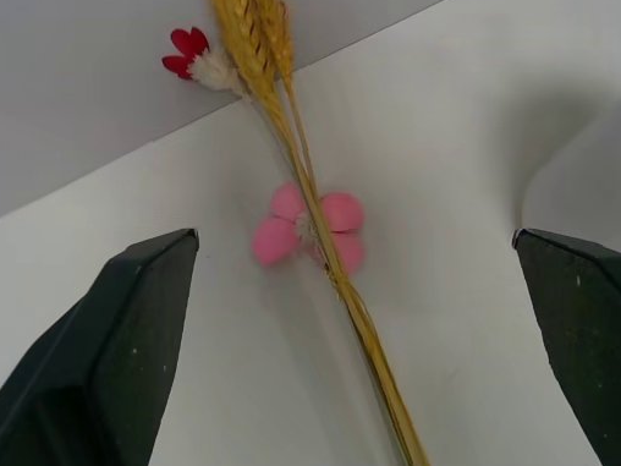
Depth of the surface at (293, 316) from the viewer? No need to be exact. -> 203 mm
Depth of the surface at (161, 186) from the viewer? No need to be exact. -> 221 mm
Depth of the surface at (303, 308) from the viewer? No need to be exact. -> 204 mm
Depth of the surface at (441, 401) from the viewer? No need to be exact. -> 193 mm
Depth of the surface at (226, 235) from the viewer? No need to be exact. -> 214 mm
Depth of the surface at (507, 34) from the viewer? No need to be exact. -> 245 mm
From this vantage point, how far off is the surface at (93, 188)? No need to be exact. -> 221 mm
